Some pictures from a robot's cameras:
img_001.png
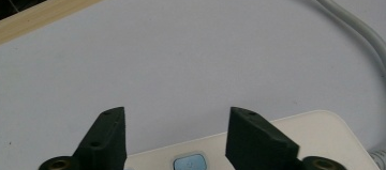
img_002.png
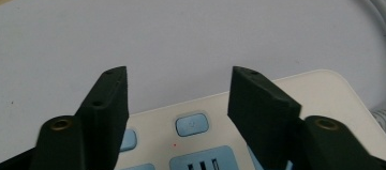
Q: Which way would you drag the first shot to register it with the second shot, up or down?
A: Up
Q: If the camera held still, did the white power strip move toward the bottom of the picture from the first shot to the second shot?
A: No
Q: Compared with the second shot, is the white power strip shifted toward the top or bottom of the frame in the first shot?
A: Bottom
